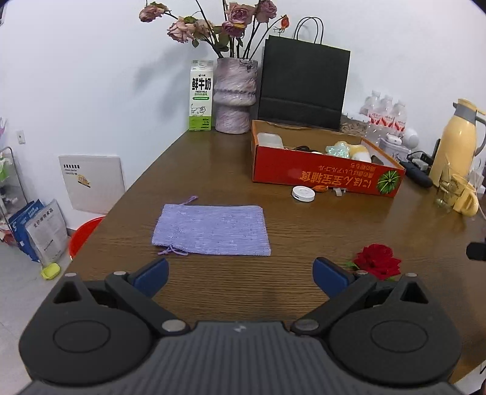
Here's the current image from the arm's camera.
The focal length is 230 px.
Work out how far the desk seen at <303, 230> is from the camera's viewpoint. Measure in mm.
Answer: The camera is 309 mm from the desk seen at <303, 230>.
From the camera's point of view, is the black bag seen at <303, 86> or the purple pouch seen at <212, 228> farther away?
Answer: The black bag, it's more distant.
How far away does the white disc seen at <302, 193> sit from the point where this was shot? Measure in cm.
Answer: The camera is 38.0 cm from the white disc seen at <302, 193>.
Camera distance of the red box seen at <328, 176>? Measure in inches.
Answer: I'd say 15.8 in.
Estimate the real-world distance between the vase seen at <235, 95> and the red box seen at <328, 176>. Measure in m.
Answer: Close to 0.382 m.
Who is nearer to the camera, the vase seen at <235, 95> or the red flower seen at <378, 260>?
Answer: It's the red flower.
